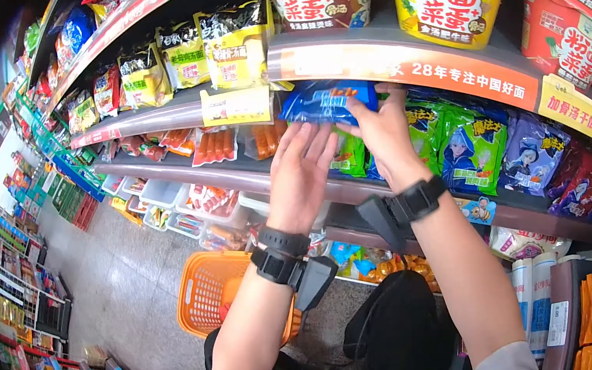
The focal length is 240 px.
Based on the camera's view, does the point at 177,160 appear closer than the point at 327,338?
Yes

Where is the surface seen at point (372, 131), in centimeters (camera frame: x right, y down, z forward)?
(8.3, -6.1, 25.2)

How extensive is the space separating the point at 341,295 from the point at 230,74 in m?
0.84

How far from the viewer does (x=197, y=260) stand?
0.80 m

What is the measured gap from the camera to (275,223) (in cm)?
28.2

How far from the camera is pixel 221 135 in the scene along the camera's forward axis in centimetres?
59.5

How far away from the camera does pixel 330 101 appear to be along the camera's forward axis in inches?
12.71

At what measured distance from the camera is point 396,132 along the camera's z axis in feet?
0.78

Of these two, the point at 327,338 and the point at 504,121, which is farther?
the point at 327,338

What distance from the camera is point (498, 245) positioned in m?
0.42

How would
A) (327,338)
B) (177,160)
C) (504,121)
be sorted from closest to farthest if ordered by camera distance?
(504,121)
(177,160)
(327,338)

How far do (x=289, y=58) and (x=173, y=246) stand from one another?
128.5 cm

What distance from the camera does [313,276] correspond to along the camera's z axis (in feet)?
0.84

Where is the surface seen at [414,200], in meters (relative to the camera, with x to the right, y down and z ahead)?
(0.118, 0.014, 0.218)

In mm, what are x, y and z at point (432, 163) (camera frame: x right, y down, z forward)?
(236, -43, 368)

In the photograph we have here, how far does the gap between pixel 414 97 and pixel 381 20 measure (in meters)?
0.15

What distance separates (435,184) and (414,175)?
0.082 ft

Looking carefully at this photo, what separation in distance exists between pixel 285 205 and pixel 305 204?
26mm

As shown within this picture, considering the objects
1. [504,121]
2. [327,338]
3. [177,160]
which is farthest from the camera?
[327,338]

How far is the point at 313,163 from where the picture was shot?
337 millimetres

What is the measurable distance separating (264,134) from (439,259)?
0.43m

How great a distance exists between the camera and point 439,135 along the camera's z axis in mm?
341
